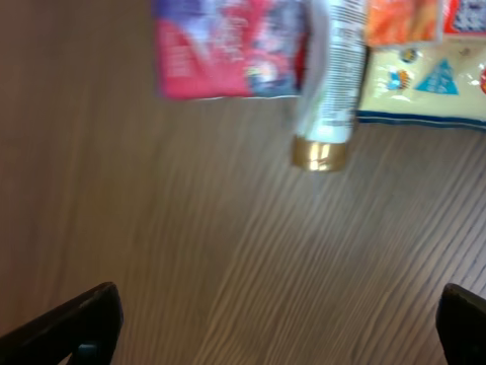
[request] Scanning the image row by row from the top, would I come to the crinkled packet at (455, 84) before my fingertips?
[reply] yes
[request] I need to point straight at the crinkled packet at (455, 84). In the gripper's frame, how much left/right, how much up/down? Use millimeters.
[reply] 137 millimeters right, then 34 millimeters up
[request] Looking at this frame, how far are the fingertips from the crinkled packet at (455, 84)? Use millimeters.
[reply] 238 millimeters
